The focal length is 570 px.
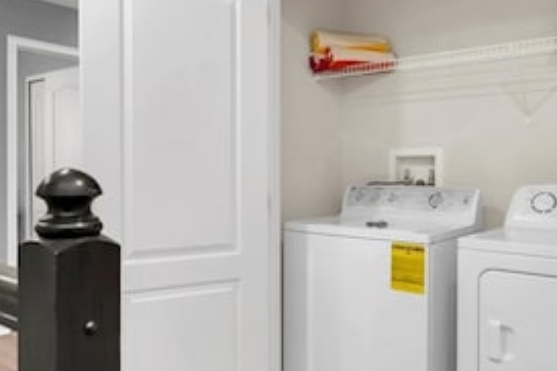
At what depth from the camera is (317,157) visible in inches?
118

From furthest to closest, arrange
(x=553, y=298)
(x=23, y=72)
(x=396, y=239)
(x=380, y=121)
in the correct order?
(x=23, y=72)
(x=380, y=121)
(x=396, y=239)
(x=553, y=298)

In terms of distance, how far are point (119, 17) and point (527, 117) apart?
181cm

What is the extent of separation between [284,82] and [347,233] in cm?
83

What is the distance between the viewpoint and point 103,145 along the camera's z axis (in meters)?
1.99

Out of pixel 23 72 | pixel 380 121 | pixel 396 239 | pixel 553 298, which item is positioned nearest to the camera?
pixel 553 298

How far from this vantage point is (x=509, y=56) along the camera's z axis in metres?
2.63

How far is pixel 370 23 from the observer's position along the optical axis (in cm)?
314

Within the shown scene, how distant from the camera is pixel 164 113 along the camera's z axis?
2124 mm

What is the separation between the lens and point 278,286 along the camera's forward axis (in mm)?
2545

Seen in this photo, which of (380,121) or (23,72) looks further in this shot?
(23,72)

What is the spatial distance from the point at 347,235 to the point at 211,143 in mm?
690

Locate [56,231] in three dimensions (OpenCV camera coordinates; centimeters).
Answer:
(-23, 5, 57)

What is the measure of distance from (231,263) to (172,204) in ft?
1.17

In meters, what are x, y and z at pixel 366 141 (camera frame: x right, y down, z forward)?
(0.45, -0.23, 3.11)

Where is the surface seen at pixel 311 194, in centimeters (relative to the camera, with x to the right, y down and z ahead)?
(15, 5, 296)

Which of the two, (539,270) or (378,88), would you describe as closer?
(539,270)

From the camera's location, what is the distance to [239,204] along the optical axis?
2319 millimetres

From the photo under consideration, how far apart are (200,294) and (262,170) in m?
0.56

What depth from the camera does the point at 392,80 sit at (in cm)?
303

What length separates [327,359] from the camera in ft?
8.26

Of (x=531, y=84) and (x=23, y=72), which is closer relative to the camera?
(x=531, y=84)

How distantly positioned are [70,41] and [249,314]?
112 inches
